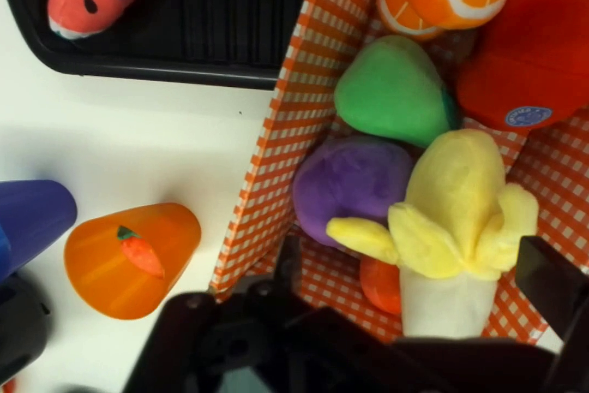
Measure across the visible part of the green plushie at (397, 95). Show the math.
Physical size ≈ 5.8 cm
Edges: (351, 126), (436, 69)
Size in pixels = √((436 − 351)² + (126 − 69)²) = 102 px
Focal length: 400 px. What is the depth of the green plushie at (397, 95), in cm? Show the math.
Depth = focal length × physical size / size in pixels = 400 × 5.8 / 102 = 22.7 cm
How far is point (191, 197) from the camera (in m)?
0.343
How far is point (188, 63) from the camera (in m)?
0.287
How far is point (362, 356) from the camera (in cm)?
8.2
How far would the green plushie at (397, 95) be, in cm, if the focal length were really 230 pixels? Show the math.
Depth = focal length × physical size / size in pixels = 230 × 5.8 / 102 = 13.1 cm
